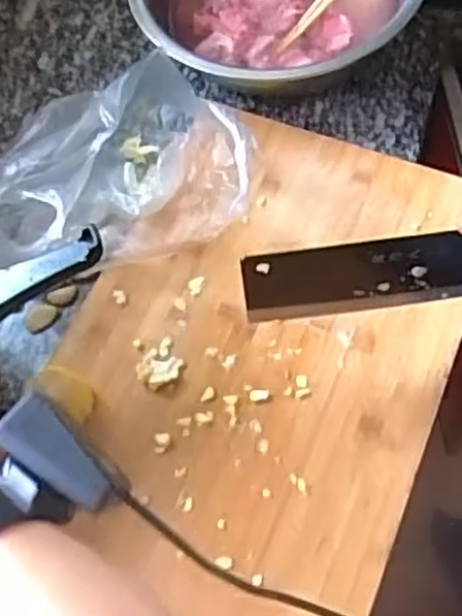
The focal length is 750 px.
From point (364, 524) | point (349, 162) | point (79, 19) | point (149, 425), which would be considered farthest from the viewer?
point (79, 19)

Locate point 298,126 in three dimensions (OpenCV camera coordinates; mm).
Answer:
(71, -190, 769)

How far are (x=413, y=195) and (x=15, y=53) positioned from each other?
48.7 centimetres

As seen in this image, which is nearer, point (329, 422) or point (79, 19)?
point (329, 422)

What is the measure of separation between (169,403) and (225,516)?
101 millimetres

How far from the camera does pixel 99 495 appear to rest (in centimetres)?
38.6

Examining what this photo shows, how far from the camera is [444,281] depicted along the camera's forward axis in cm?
56.9

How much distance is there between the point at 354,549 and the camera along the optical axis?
58.0cm

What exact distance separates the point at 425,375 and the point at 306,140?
263 millimetres

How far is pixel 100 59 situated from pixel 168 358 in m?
0.38

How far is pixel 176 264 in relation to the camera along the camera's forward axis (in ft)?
2.32

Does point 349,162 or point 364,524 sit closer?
point 364,524

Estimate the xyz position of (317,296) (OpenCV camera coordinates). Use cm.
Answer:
(6.6, -0.9, 57.3)

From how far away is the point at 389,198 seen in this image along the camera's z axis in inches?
27.51

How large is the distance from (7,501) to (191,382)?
284 mm

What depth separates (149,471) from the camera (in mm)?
633

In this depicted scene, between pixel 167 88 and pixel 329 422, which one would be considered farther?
pixel 167 88

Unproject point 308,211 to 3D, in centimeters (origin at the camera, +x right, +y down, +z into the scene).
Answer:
(7.2, -9.0, 69.0)

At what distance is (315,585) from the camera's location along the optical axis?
0.57 m

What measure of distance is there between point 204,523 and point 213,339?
0.487ft

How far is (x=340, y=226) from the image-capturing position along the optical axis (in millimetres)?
687

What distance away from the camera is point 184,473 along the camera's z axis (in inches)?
24.87

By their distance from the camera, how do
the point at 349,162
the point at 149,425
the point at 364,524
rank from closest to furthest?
the point at 364,524 → the point at 149,425 → the point at 349,162
